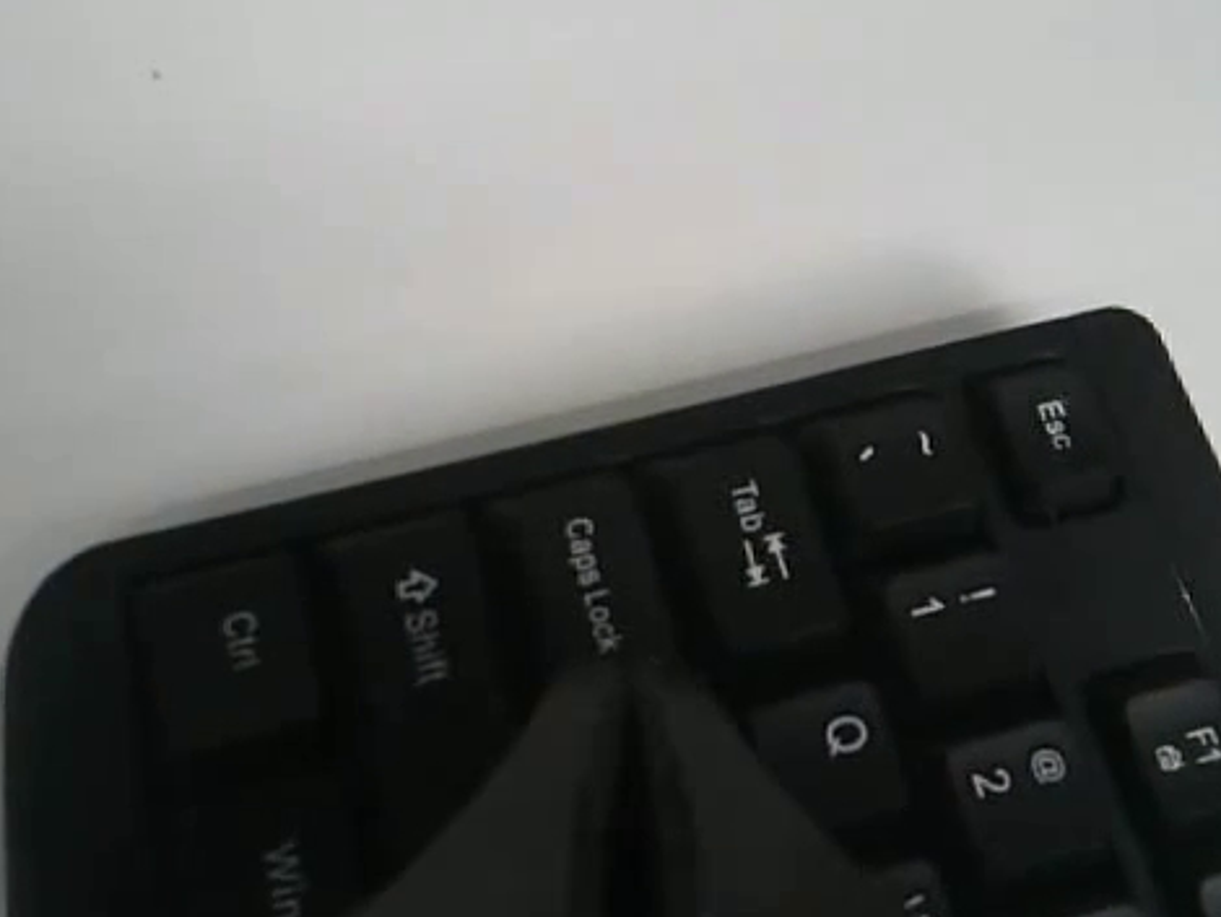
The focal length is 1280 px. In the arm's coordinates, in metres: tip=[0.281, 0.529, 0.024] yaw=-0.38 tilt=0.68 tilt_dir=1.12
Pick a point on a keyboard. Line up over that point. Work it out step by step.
Keyboard: at (926, 567)
Where the gripper would land: (603, 839)
Offset right in the picture ≈ 0.035 m
Offset up in the picture ≈ 0.029 m
Picture right, in the arm's axes = (cos(yaw), sin(yaw)) = (cos(-0.38), sin(-0.38)) = (0.929, -0.371)
Picture up, in the arm's axes = (-sin(yaw), cos(yaw)) = (0.371, 0.929)
Move = offset right × picture right + offset up × picture up = 0.035 × (0.929, -0.371) + 0.029 × (0.371, 0.929) = (0.043, 0.014) m
New position = tip + move = (0.281, 0.529) + (0.043, 0.014) = (0.324, 0.543) m
Distance to move = √(0.043² + 0.014²) = 0.045 m
Lined up already (within 0.02 m)? 0.045 ≥ 0.02, so no
